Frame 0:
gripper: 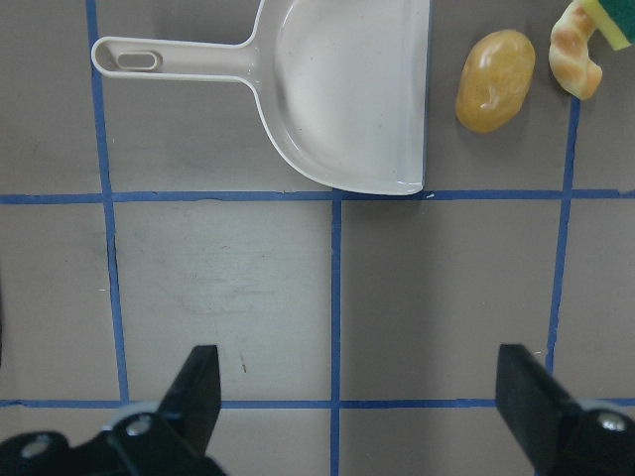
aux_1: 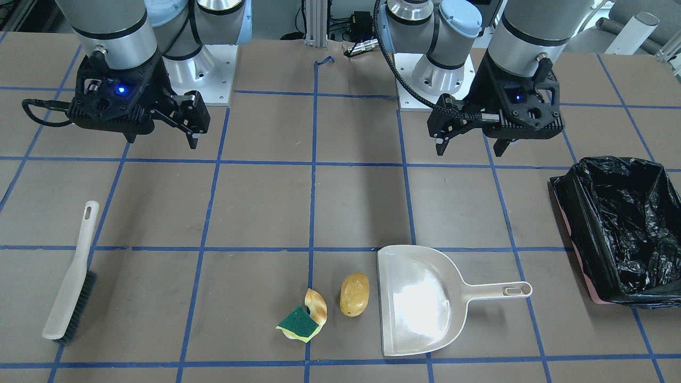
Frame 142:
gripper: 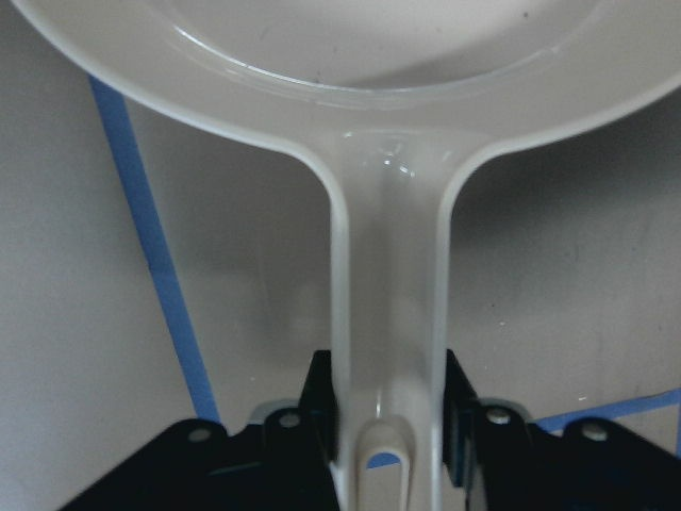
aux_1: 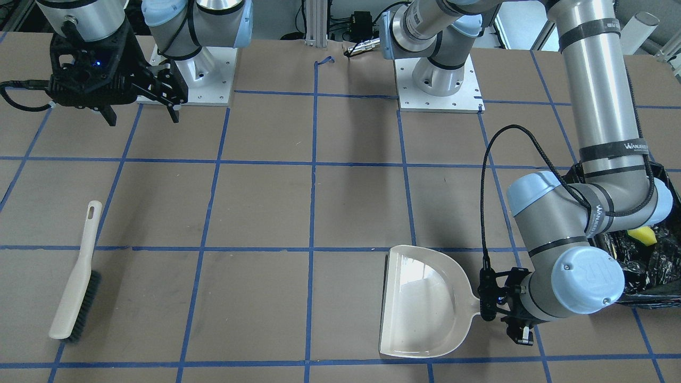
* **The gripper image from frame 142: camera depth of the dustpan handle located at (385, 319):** 0.157 meters
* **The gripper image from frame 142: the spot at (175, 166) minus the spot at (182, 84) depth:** 0.044 meters
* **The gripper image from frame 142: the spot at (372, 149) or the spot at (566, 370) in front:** the spot at (372, 149)
